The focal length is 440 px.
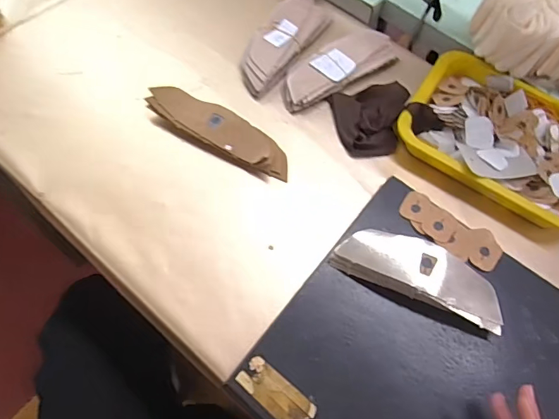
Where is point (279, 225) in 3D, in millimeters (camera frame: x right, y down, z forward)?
(1, 17, 537)

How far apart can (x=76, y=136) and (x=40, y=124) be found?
0.162 feet

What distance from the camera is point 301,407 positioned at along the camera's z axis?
0.435m

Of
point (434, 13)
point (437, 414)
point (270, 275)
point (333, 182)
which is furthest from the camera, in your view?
point (434, 13)

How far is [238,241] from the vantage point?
1.728 ft

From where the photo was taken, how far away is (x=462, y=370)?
0.462 meters

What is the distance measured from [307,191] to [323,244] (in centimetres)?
7.5

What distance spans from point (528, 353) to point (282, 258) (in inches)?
10.89

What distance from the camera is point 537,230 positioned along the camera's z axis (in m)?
0.551

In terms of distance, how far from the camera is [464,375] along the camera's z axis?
1.509 ft

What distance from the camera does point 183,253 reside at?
515 mm

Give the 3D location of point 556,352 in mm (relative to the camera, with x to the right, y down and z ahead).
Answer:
(291, 148, 472)

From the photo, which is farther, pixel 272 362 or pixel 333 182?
pixel 333 182

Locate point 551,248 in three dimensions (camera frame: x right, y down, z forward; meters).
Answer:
(0.336, 0.046, 0.545)

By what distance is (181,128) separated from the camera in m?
0.566

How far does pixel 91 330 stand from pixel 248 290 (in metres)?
0.238

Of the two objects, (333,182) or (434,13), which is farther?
(434,13)

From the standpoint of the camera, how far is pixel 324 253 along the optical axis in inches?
20.25

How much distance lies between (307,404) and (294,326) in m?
0.073

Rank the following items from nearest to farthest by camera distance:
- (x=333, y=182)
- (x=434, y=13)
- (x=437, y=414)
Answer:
(x=437, y=414) < (x=333, y=182) < (x=434, y=13)

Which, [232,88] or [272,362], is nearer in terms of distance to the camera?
[272,362]

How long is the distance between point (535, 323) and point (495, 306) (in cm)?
5.6

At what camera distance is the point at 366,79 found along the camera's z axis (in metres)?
0.625
